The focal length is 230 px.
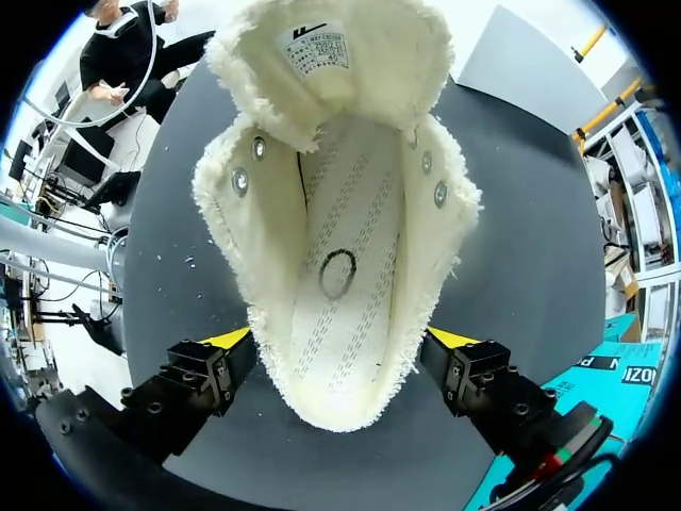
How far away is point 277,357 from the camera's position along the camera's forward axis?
0.322ft

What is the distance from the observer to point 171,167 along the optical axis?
16.5 cm

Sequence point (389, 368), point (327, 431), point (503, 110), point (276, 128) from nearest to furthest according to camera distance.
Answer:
point (276, 128), point (389, 368), point (327, 431), point (503, 110)

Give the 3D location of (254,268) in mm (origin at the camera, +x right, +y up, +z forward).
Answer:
(-34, -6, 84)

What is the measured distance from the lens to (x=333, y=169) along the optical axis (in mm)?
158

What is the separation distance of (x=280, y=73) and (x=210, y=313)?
0.525 feet

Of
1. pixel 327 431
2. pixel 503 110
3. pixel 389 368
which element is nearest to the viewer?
pixel 389 368

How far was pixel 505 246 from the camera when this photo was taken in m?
0.164

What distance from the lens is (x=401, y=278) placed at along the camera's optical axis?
0.138m

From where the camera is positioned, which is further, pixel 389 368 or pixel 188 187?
pixel 188 187

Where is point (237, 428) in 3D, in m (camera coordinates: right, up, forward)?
(-0.086, -0.146, 0.129)

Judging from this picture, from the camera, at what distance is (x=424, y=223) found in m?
0.086

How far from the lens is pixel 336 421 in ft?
0.328

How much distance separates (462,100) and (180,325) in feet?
1.209

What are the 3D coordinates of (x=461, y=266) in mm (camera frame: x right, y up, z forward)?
(94, -11, 159)

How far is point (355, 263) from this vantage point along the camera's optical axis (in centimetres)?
14.5

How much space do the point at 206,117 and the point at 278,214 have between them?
18.4 cm

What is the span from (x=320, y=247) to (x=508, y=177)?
0.203 m

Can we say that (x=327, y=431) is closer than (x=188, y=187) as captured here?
Yes

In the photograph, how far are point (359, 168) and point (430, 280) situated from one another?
0.111 metres

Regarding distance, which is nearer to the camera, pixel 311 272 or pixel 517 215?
pixel 311 272

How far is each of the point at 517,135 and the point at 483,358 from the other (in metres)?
0.284

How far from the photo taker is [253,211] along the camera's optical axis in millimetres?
81
